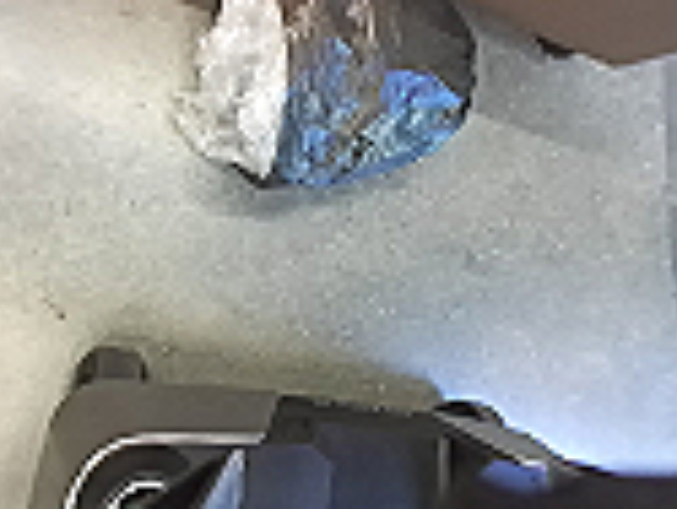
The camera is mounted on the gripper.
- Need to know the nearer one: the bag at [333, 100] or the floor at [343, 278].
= bag
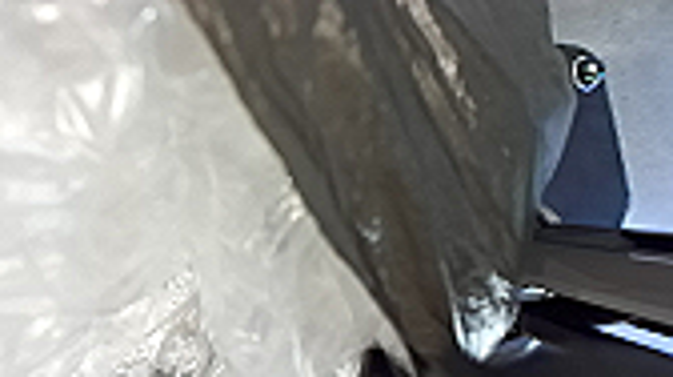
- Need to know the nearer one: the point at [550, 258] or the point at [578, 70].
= point at [550, 258]
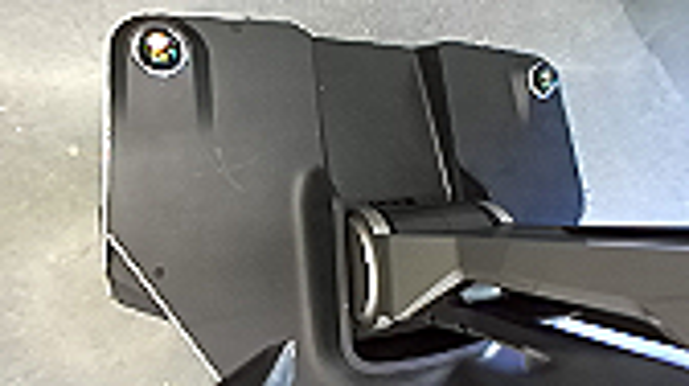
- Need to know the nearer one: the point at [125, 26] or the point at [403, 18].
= point at [125, 26]
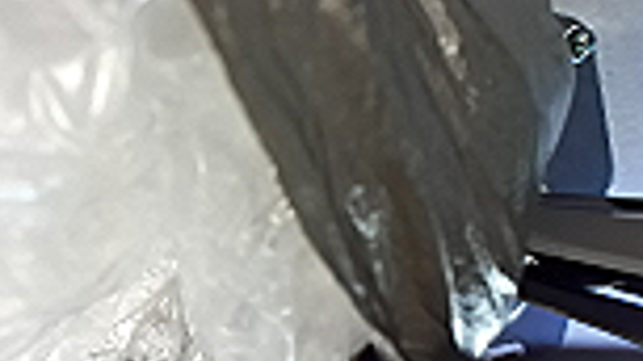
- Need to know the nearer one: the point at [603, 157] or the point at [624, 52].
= point at [603, 157]
